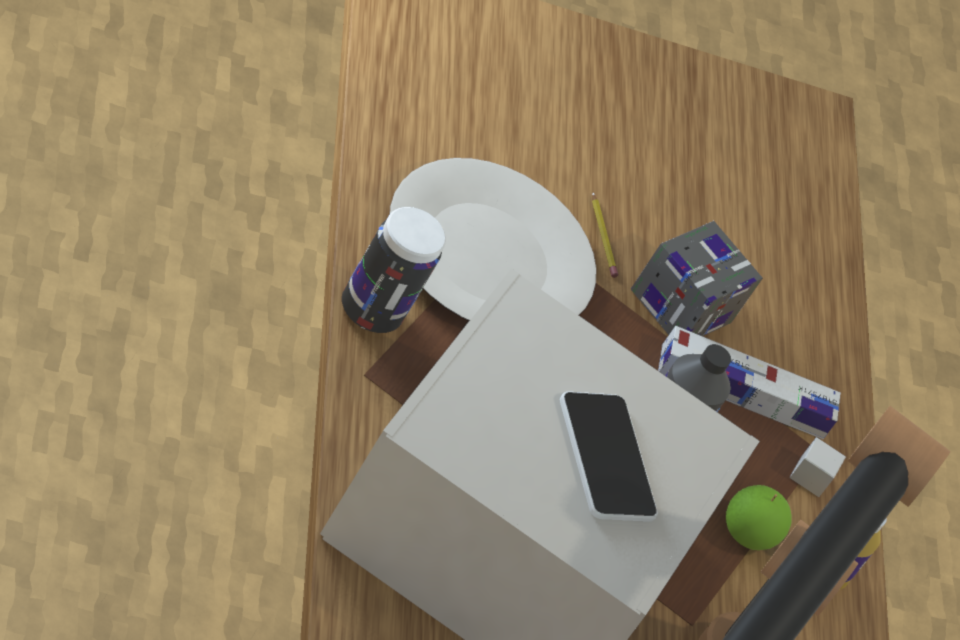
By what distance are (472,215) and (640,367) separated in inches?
14.86

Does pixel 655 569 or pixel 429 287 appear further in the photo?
pixel 429 287

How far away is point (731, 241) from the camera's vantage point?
12.634 feet

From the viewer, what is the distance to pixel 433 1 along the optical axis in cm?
403.6

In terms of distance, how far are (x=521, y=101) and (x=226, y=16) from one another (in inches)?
53.93

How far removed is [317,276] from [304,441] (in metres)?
0.306

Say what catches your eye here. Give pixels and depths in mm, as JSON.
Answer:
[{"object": "box", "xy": [696, 281], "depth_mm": 3790}]

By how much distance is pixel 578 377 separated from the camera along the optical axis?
11.478ft

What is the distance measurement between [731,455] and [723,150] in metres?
0.650

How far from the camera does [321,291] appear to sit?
4997 mm

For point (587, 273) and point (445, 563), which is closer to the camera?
point (445, 563)

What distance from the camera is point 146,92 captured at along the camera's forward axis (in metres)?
5.108

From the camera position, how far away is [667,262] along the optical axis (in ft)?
12.492

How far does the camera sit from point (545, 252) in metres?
3.842

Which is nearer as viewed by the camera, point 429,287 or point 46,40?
point 429,287

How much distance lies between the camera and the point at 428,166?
3.834 m

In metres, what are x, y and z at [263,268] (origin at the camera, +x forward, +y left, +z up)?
(4.981, 0.309, 0.074)

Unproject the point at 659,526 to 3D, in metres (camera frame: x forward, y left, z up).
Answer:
(3.415, -0.176, -0.202)
